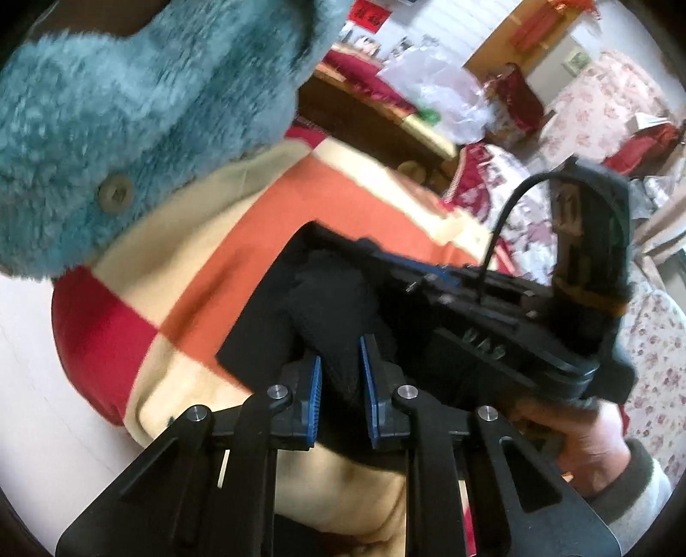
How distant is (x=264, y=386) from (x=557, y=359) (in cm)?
15.2

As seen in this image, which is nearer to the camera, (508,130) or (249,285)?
(249,285)

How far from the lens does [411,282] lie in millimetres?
137

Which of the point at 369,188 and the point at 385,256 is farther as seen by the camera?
the point at 369,188

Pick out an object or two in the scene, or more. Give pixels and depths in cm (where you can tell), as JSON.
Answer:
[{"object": "black pants", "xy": [265, 325], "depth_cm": 16.6}, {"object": "fluffy teal jacket", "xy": [128, 108]}]

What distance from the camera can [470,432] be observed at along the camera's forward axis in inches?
2.53

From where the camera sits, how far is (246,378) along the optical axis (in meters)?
0.146

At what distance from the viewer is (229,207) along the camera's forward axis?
19.9 cm

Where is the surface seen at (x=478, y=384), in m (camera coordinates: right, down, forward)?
(0.058, 0.043, 0.093)

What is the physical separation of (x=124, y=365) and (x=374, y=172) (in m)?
0.341

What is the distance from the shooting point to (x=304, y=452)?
14.0cm

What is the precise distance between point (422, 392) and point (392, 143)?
692mm

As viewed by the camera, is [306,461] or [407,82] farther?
[407,82]

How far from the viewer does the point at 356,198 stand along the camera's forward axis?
0.931ft

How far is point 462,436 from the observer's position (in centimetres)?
6.4

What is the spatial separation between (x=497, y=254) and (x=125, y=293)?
51.3 centimetres

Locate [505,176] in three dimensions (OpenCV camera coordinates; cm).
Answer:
(39.7, -24.8, 50.5)

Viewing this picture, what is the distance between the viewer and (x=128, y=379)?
0.341 feet
